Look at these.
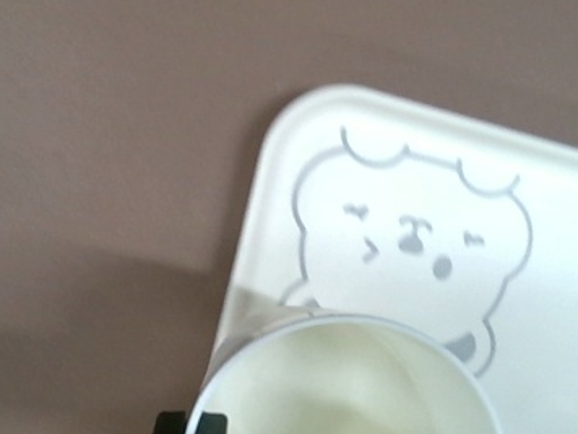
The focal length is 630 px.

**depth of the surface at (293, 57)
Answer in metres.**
approximately 0.246 m

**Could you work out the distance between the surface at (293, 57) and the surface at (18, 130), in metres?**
approximately 0.107 m

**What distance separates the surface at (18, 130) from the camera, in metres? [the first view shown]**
approximately 0.223 m

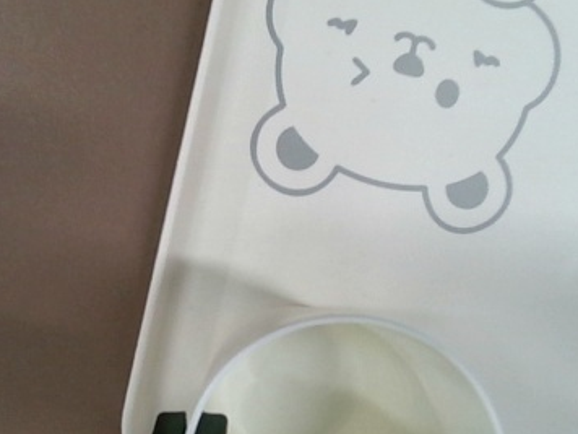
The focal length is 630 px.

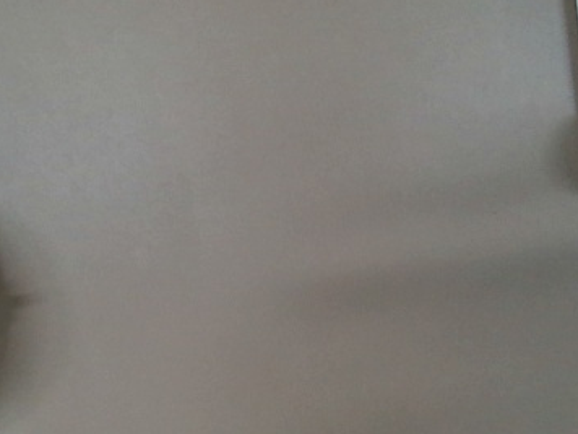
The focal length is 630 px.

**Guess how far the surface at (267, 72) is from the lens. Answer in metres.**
approximately 0.589 m

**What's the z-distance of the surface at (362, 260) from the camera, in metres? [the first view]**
approximately 0.252 m

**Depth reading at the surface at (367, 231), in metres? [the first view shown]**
approximately 0.252 m

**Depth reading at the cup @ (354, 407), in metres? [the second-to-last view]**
approximately 0.218 m

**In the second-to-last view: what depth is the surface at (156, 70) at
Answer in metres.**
approximately 0.213 m

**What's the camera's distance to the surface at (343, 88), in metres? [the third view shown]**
approximately 0.596 m

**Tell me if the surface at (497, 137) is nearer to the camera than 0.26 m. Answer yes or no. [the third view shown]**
no

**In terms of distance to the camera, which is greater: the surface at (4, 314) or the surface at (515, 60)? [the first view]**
the surface at (515, 60)

